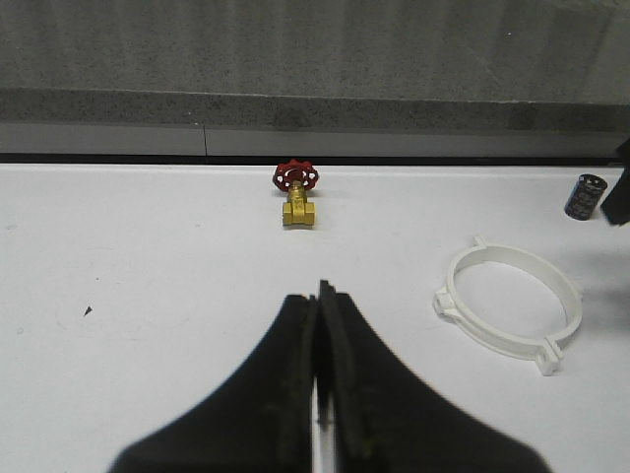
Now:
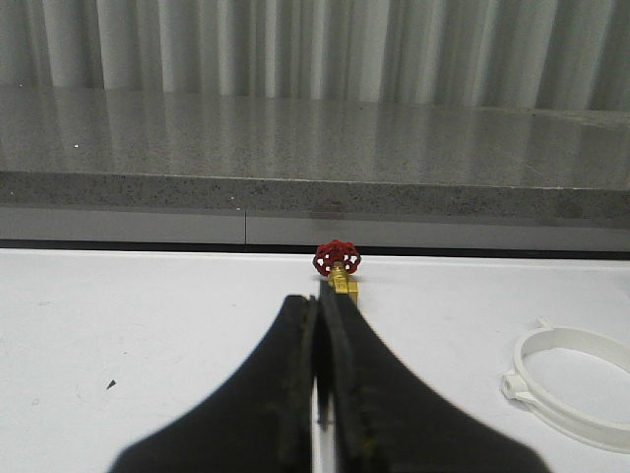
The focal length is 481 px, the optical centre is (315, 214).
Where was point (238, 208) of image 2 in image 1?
[196, 123]
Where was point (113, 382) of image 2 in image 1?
[89, 309]
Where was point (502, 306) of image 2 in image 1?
[446, 220]
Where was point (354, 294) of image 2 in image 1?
[311, 214]
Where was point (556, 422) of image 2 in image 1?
[475, 334]
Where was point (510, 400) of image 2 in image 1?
[439, 314]
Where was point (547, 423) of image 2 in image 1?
[467, 334]
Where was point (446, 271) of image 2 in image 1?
[400, 182]
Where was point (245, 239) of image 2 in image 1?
[206, 151]
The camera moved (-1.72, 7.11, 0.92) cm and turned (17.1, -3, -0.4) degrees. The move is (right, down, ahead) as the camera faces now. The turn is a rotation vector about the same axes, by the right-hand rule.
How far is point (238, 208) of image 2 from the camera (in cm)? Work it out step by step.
In image 1: (196, 123)
Lens distortion: small
Corrected for the turn = (196, 123) rotated by (-17.1, 3, 0.4) degrees = (224, 267)
Parallax in y = 267 - 208 = 59 px
Pixels from centre = 267 - 214 = 53 px
Depth = (focal length * move down - pixels from centre * move ahead) / parallax = (481 * 7.11 - 53 * 0.92) / 59 = (3419.91 - 48.76) / 59 = 3371.15 / 59 = 57.1 cm
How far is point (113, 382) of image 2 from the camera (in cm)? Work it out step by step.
In image 1: (89, 309)
Lens distortion: small
Corrected for the turn = (89, 309) rotated by (-17.1, 3, 0.4) degrees = (95, 466)
Parallax in y = 466 - 382 = 84 px
Pixels from centre = 466 - 214 = 252 px
Depth = (focal length * move down - pixels from centre * move ahead) / parallax = (481 * 7.11 - 252 * 0.92) / 84 = (3419.91 - 231.84) / 84 = 3188.07 / 84 = 38.0 cm
